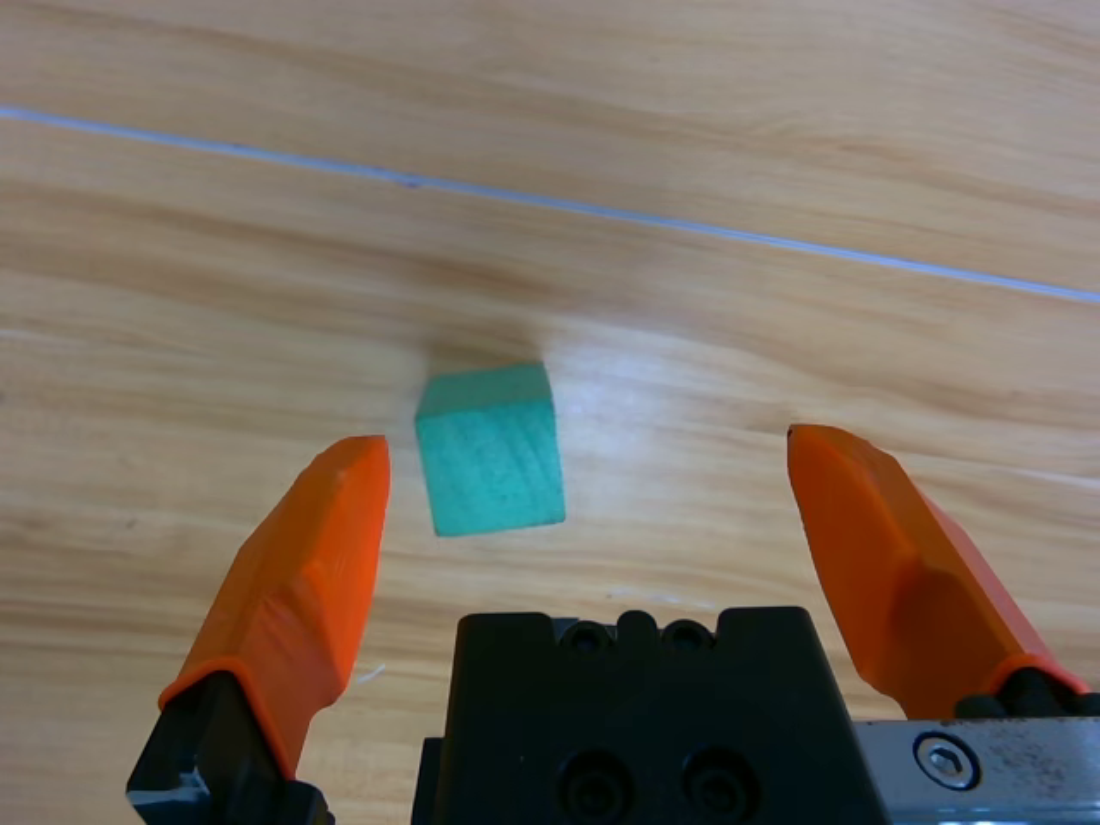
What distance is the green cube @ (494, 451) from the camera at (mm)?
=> 197 mm from the camera.
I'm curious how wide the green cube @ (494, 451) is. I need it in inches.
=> Somewhere near 1.5 in.
